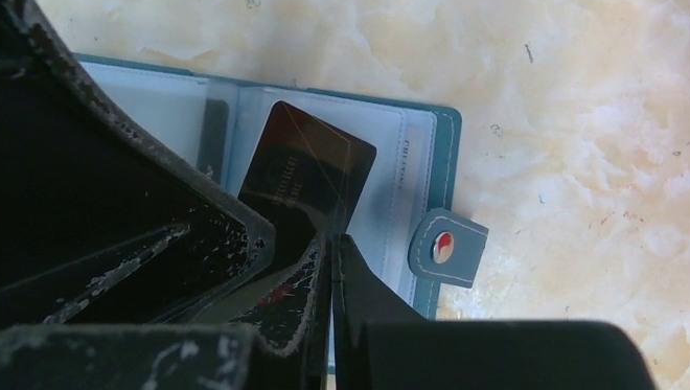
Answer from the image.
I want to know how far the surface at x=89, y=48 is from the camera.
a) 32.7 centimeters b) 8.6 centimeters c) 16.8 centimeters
c
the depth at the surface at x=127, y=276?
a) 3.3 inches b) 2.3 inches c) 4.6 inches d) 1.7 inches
a
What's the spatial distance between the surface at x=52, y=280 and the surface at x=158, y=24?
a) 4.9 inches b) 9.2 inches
a
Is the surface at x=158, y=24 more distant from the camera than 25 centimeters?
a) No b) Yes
a
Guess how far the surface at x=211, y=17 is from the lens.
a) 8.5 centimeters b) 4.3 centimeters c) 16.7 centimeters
c
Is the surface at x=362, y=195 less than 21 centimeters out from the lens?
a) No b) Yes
b
